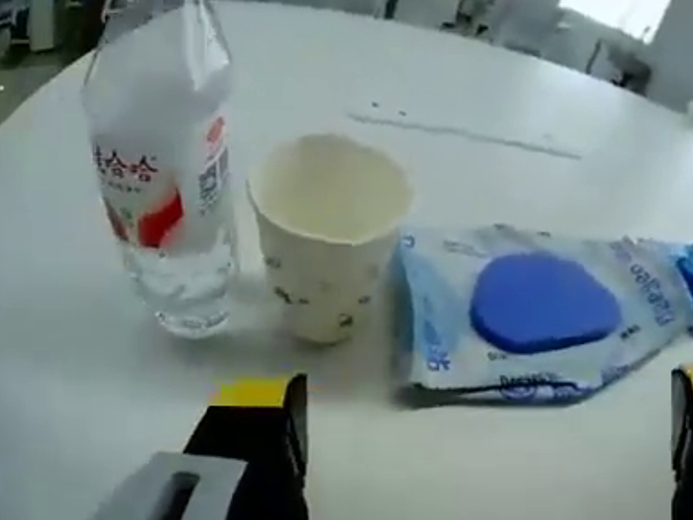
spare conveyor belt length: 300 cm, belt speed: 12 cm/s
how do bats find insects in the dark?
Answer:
Many bats use echolocation, making calls and listening for the echoes.
What is the distance between the camera and point [189, 267]?
Answer:
151 mm.
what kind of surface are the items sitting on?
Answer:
A white tabletop
I'm checking: point [432, 163] further than 700 mm from the camera?
Answer:
No.
Can you tell how far the table at pixel [585, 131] is from the camera?
Answer:
481 mm.
How much farther from the viewer is point [374, 73] than point [672, 314]?
Answer:
292 mm.
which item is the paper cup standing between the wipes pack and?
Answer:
The paper cup is between the wipes pack and the clear plastic bottle.
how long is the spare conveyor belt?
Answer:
300 cm
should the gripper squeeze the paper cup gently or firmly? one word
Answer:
Gently
